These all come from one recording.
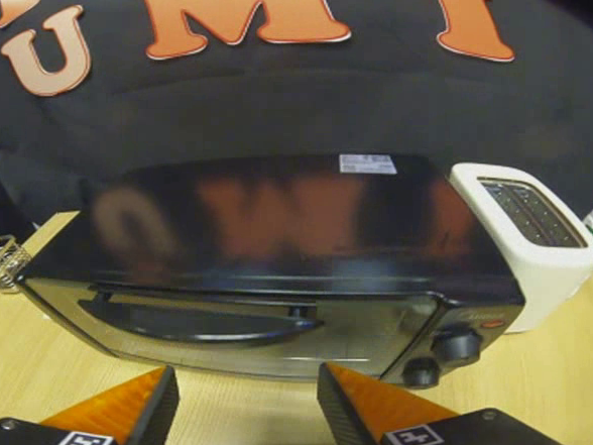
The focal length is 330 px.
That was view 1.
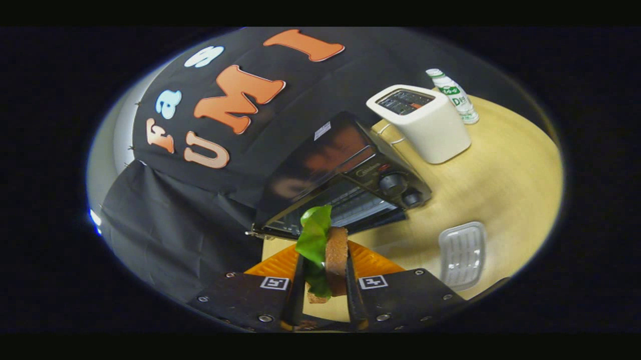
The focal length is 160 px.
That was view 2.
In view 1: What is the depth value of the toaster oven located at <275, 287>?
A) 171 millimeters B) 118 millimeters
A)
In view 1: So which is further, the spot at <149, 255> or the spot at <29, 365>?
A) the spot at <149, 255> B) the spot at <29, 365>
B)
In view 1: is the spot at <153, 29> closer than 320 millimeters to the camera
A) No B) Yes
A)
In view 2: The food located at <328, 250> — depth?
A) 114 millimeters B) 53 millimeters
A)
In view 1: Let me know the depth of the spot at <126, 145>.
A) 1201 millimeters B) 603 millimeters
B)
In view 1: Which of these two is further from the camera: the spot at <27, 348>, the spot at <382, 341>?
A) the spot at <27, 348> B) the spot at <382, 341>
A)
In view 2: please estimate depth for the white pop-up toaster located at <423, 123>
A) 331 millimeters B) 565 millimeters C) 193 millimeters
C)
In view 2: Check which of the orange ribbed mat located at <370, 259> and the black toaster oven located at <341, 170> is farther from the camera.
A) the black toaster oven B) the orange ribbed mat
A)
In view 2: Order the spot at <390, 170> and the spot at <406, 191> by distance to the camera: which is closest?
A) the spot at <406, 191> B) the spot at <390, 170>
B)
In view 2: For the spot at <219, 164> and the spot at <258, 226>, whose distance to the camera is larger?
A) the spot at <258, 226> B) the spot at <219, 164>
B)
